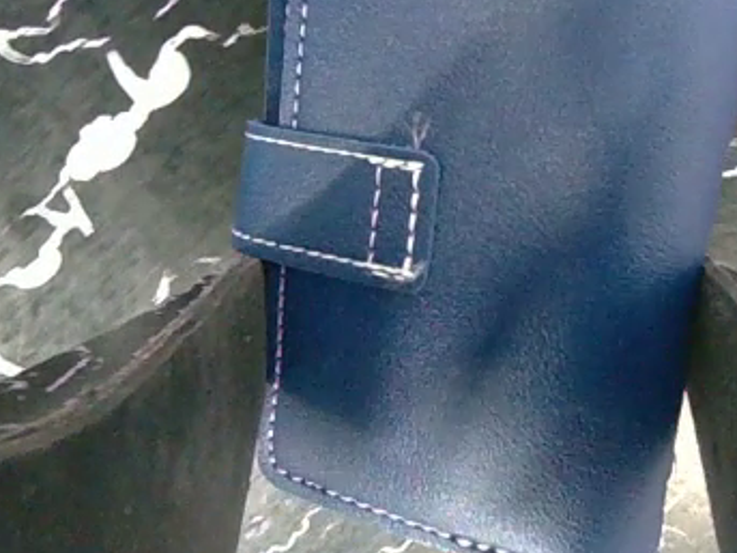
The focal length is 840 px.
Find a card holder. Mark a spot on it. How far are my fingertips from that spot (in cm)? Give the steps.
Where the fingertips would meet: at (479, 274), depth ≈ 14.9 cm
Card holder: at (508, 57), depth ≈ 12.1 cm
Ahead = object depth - fingertip depth = 12.1 - 14.9 = -2.8 cm
Right of the fingertips ≈ 0.4 cm
Down from the fingertips ≈ -3.5 cm
Straight-line distance = √(ahead² + right² + down²) = √((-2.8)² + 0.4² + (-3.5)²) = 4.5 cm
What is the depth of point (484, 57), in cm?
12.1
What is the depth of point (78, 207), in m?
0.150
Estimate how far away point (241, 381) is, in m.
0.126
